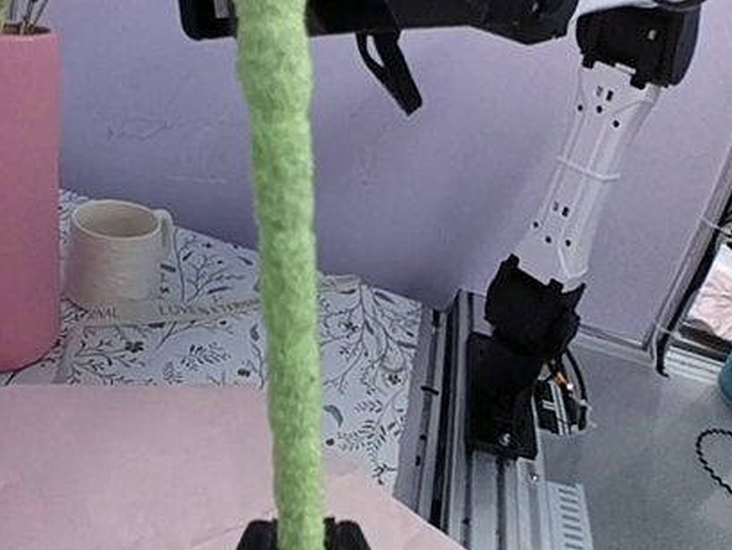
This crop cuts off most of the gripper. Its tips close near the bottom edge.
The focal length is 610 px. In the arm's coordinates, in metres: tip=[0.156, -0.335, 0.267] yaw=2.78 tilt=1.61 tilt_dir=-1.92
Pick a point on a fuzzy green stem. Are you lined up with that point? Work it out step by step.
Fuzzy green stem: pixel (276, 210)
Where the gripper would land if it went straight down: below the image
Offset right in the image ~ -0.016 m
Offset up in the image ~ -0.002 m
Image right, in the arm's axes = (cos(yaw), sin(yaw)) = (cos(2.78), sin(2.78)) = (-0.935, 0.354)
Image up, in the arm's axes = (-sin(yaw), cos(yaw)) = (-0.354, -0.935)
Move = offset right * image right + offset up * image up = -0.016 * (-0.935, 0.354) + (-0.002) * (-0.354, -0.935) = (0.016, -0.004) m
Target = tip + move = (0.156, -0.335) + (0.016, -0.004) = (0.172, -0.339) m
Distance to move = sqrt(0.016**2 + (-0.004)**2) = 0.016 m
Lined up (within 0.02 m)? 0.016 < 0.02, so yes
